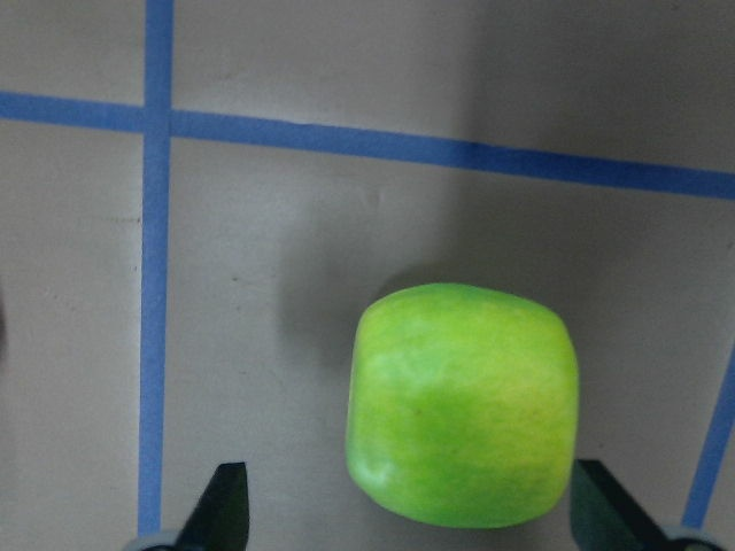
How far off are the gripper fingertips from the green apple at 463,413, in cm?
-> 2.8 cm.
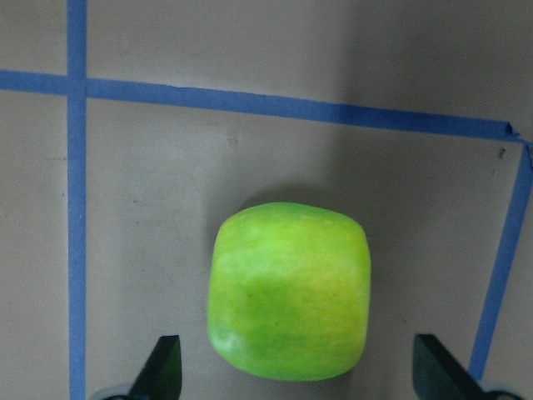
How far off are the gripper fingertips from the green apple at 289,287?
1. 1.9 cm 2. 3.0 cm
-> 2
